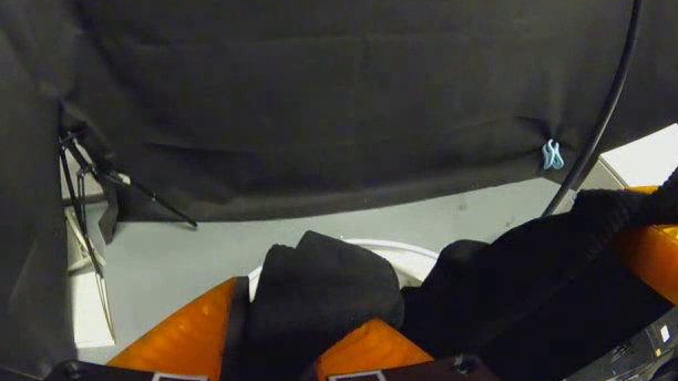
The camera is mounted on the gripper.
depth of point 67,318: 30.5 inches
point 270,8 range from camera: 25.3 inches
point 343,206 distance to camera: 49.8 inches
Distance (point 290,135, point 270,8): 16.6 inches
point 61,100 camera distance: 26.2 inches
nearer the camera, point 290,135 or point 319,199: point 290,135
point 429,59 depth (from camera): 33.5 inches
